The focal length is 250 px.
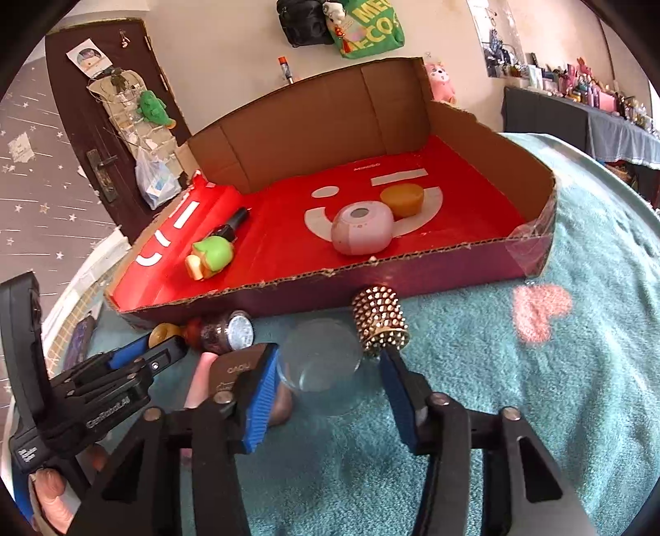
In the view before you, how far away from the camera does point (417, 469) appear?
81 millimetres

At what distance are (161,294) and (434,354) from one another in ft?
0.839

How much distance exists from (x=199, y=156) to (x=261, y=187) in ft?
0.392

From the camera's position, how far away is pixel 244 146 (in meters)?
0.314

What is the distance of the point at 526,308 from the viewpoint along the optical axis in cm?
11.2

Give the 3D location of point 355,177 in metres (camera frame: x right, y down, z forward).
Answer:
(0.031, -0.136, 0.294)

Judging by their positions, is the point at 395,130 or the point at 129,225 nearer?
the point at 395,130

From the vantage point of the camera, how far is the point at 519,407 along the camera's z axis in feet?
0.265

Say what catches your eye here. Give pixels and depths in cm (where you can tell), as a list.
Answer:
- clear glass dish (320, 361)
- gold studded cylinder (380, 320): 11.8 cm
- orange lid (402, 200): 18.9 cm

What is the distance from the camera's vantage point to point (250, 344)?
158 millimetres

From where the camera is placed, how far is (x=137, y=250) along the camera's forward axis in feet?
0.737

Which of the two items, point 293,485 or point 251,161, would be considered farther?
point 251,161

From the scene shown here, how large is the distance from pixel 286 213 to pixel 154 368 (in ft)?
0.666

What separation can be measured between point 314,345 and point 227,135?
0.340m

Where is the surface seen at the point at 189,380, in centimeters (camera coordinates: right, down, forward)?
(-10.1, 6.7, 15.2)

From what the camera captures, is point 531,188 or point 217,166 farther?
point 217,166

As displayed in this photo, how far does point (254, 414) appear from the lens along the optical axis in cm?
7.4

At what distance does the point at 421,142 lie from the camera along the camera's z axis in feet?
0.945
